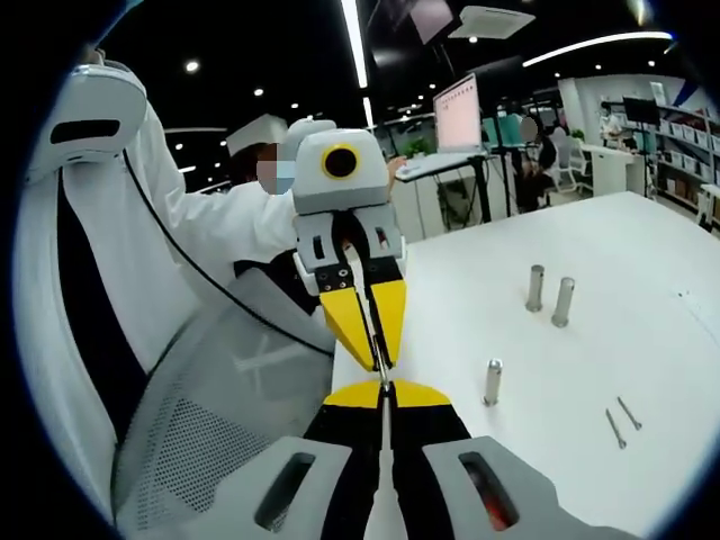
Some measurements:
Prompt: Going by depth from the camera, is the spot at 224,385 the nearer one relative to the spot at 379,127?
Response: yes

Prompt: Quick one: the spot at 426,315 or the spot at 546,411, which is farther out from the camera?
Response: the spot at 426,315

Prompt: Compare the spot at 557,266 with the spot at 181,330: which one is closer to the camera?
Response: the spot at 181,330

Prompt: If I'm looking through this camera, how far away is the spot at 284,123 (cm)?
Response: 392.8 centimeters

